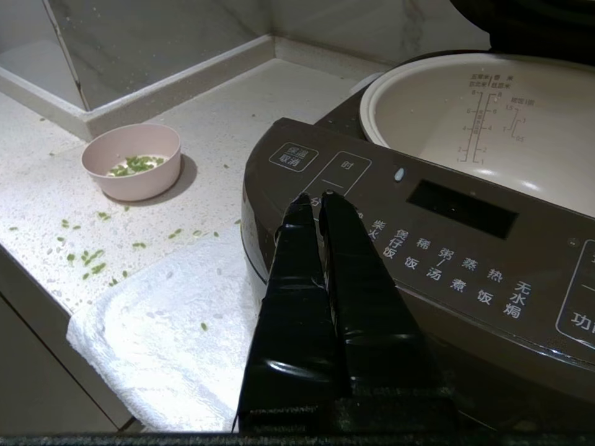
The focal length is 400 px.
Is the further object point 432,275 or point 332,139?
point 332,139

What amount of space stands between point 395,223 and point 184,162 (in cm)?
43.7

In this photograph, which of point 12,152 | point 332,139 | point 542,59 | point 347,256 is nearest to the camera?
point 347,256

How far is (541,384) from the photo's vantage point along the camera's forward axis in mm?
123

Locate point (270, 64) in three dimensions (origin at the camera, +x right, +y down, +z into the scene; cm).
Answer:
(-5.4, -31.5, 78.9)

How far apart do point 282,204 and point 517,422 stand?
12.1cm

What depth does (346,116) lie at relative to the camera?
0.300 metres

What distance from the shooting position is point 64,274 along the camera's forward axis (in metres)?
0.401

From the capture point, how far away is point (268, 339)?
0.080 meters

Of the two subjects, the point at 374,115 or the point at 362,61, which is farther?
the point at 362,61

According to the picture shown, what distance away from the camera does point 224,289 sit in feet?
1.235

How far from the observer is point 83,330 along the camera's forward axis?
34.9cm

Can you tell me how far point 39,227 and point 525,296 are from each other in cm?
49.1

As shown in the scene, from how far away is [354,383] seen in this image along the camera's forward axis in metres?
0.069

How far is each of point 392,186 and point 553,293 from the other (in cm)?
7.5

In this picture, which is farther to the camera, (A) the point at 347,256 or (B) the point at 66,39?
(B) the point at 66,39

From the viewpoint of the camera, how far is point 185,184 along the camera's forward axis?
0.508 metres

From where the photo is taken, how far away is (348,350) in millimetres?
75

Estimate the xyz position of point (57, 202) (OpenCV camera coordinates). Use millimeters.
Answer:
(-298, -25, 483)

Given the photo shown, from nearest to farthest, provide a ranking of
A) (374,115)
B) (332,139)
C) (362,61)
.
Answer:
(332,139)
(374,115)
(362,61)

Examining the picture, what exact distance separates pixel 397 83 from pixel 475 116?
111mm

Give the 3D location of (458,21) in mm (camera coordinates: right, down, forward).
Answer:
(239, -299, 591)

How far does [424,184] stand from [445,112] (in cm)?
24.3
